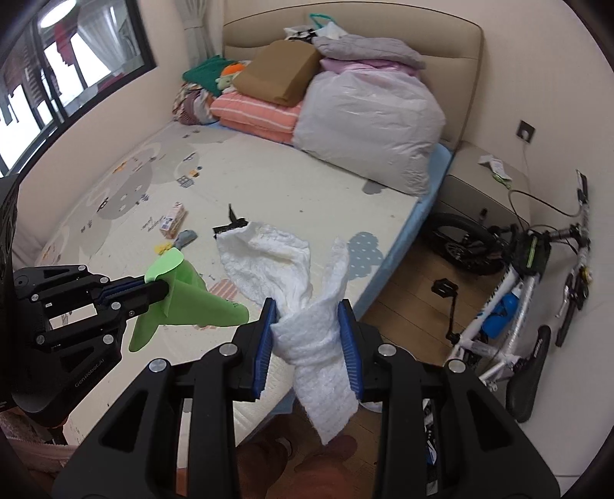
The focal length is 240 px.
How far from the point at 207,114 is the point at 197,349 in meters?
1.239

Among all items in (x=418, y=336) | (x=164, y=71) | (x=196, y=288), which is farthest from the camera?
(x=164, y=71)

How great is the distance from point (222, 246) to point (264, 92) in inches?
34.83

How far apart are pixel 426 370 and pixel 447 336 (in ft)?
2.462

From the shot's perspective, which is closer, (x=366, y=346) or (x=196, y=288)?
(x=366, y=346)

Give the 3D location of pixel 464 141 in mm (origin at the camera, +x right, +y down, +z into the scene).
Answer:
(797, -529, 909)

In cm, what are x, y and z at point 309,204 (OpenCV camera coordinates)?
(1.0, -13.0, 71.1)

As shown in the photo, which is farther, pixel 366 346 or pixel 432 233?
pixel 432 233

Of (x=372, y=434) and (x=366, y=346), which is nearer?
(x=366, y=346)

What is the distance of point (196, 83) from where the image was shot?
43.20 inches

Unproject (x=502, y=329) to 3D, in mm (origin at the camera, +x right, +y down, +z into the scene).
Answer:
(585, 248, 494)

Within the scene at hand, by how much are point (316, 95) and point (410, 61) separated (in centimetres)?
38.1

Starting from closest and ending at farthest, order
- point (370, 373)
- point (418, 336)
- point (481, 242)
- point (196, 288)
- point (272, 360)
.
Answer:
1. point (370, 373)
2. point (196, 288)
3. point (272, 360)
4. point (481, 242)
5. point (418, 336)

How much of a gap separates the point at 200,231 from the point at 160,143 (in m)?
0.943

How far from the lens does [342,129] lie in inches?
26.22

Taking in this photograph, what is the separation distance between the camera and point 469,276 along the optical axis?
1001mm

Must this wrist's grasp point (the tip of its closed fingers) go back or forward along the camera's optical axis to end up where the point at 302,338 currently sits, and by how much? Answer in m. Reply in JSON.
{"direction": "back", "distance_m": 0.025}

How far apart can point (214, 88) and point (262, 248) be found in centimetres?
137.2

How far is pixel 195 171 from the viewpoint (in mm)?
885

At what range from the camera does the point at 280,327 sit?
4.02 inches

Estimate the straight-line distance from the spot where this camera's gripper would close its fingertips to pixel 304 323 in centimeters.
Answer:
2.5

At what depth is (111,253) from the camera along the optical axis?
682mm

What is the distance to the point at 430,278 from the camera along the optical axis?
1.032 meters

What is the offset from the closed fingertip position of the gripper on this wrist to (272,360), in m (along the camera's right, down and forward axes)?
(-0.075, 0.208, 0.336)

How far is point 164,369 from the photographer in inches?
2.39

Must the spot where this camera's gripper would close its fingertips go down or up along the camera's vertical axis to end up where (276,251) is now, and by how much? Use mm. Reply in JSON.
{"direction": "up", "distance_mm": 34}

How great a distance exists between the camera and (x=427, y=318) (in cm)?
93.2
